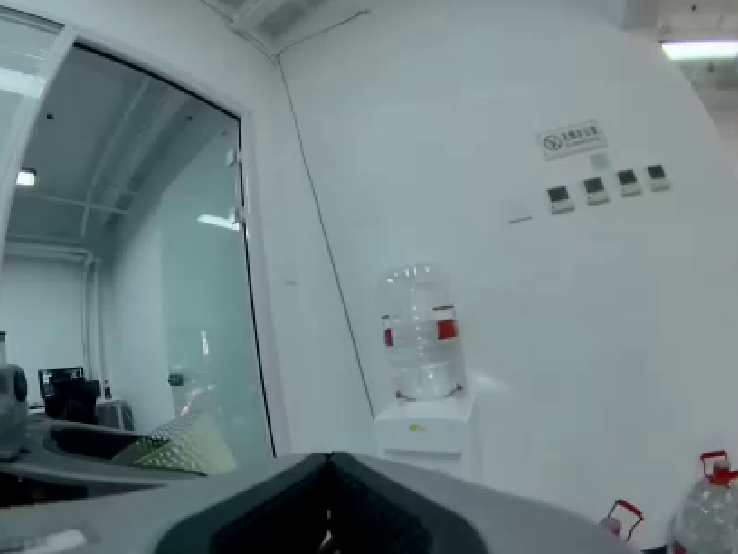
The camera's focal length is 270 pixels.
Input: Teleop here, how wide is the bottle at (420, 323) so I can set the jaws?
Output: 23.8 cm
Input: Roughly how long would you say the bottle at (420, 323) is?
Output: 43.4 cm
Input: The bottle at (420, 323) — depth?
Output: 81.9 cm
